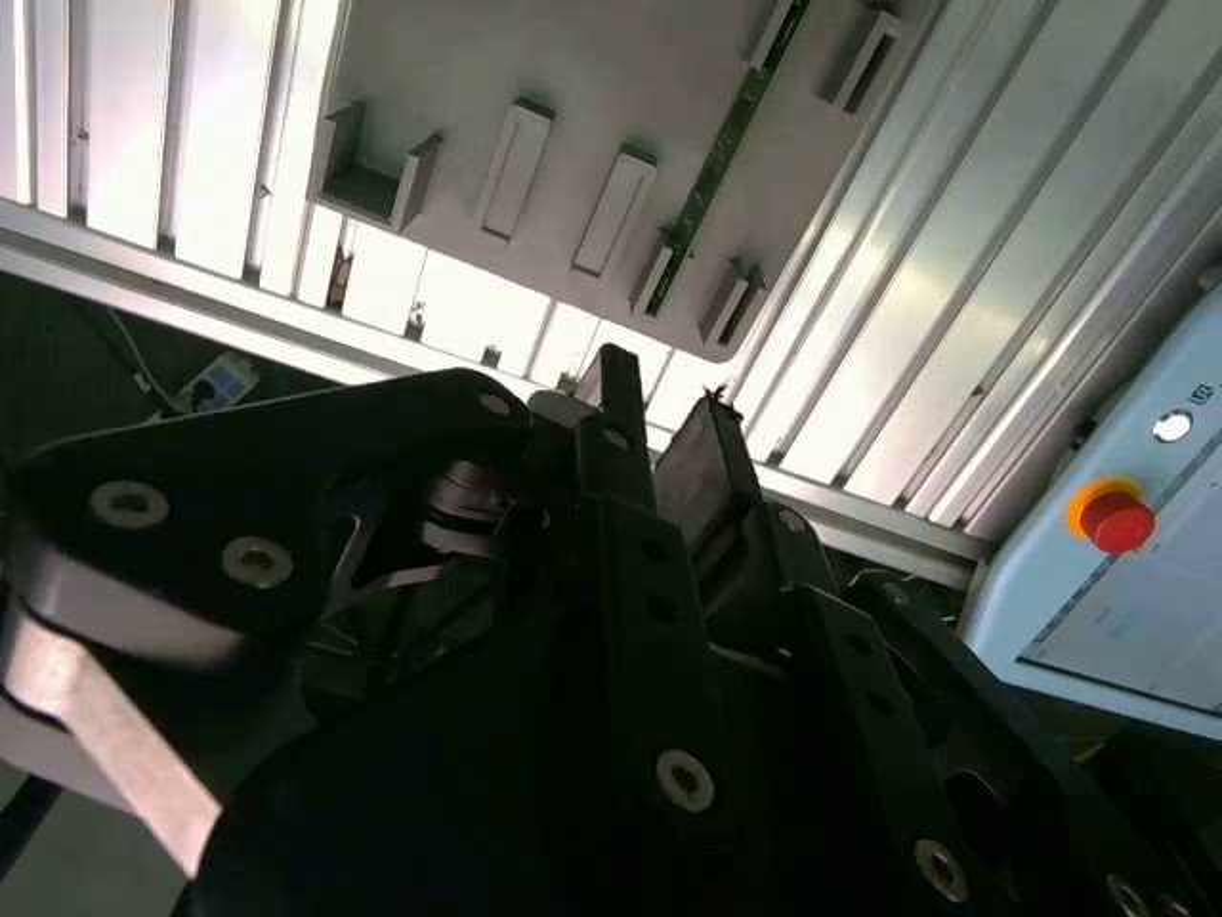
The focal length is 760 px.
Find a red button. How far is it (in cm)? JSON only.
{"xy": [1117, 520], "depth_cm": 35.1}
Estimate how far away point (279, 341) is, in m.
0.371
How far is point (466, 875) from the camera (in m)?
0.057
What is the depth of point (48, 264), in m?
0.351
